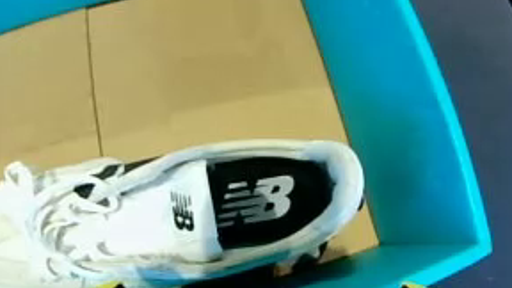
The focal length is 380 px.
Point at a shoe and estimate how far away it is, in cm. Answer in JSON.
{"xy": [208, 212], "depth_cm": 18.7}
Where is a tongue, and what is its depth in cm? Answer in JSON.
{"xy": [164, 221], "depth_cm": 19.0}
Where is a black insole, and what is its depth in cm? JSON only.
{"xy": [267, 196], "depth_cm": 25.8}
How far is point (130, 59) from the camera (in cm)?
31.4
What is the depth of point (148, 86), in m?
0.311
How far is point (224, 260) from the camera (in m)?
0.194
